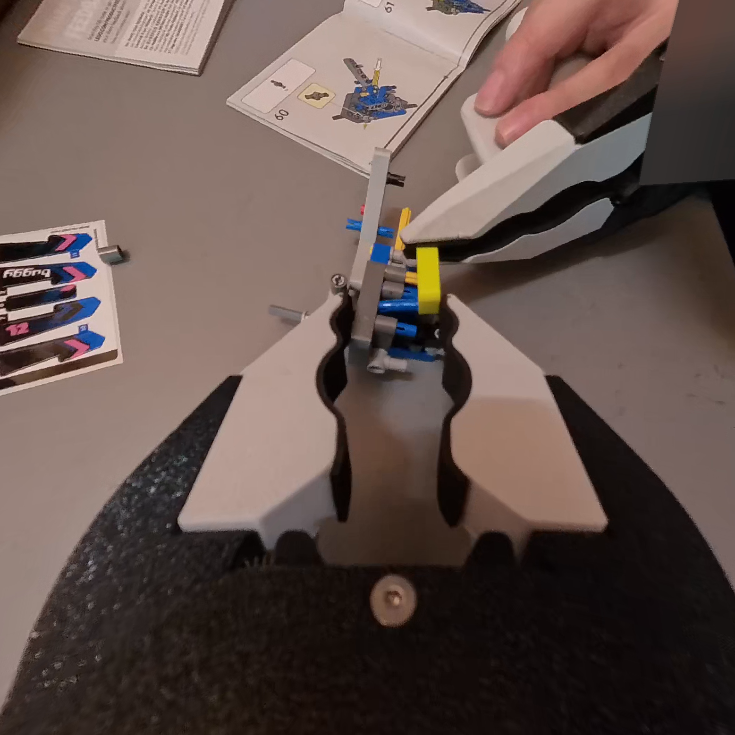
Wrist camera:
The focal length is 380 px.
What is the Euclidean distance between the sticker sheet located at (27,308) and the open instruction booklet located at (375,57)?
approx. 25.8cm
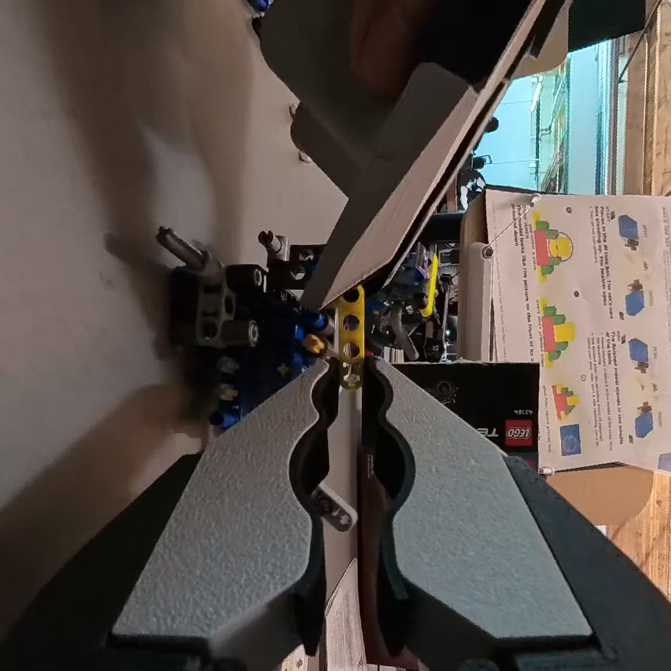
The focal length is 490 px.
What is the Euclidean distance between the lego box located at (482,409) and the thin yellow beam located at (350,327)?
approx. 26.1cm
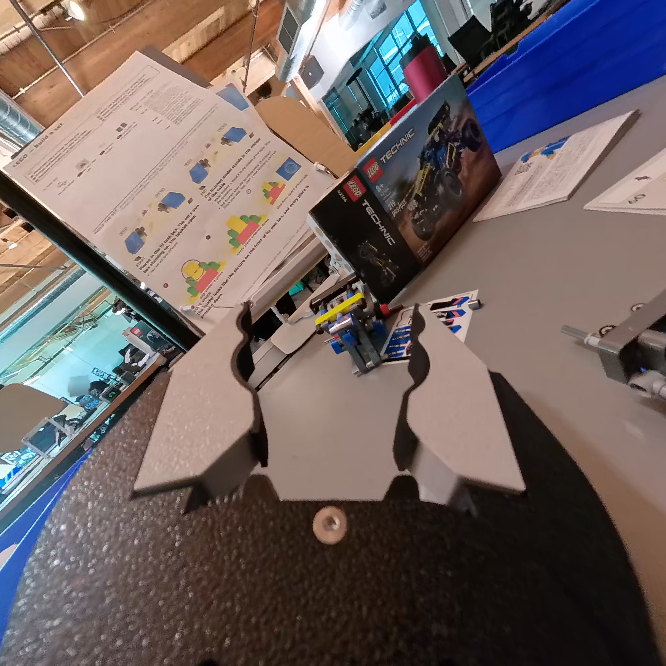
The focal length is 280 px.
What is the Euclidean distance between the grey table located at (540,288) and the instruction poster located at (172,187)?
approx. 45.7cm
